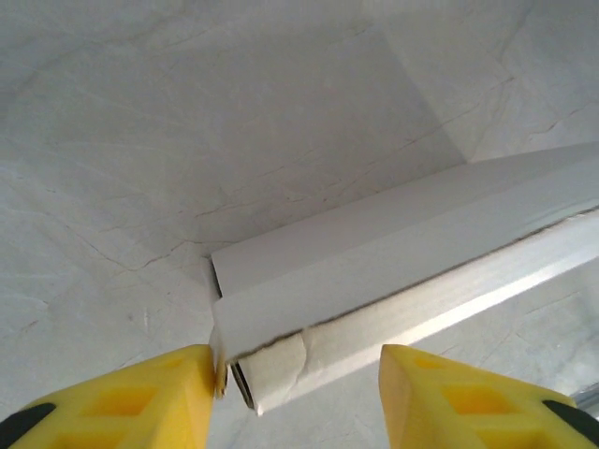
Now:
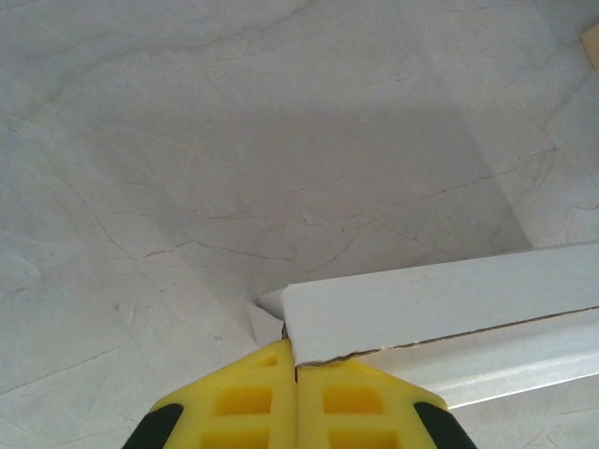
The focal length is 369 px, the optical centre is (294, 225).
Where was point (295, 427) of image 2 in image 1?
on the gripper
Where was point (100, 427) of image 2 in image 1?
hidden
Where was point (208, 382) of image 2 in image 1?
on the gripper
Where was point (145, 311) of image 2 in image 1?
[158, 314]
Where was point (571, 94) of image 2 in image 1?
[524, 16]
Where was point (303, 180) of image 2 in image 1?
[279, 158]
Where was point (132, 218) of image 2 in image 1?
[121, 232]
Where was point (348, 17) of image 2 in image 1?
out of view
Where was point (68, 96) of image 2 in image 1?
[15, 119]
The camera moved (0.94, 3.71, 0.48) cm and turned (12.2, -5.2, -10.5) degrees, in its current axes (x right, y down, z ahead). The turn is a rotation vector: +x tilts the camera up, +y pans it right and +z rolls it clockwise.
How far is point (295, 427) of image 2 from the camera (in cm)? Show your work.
Match in image 1: it moves with the camera, so can't triangulate
Estimated depth ~ 5.7 cm
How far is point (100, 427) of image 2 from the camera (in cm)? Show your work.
Match in image 1: hidden, so can't triangulate
Estimated depth ~ 20.0 cm
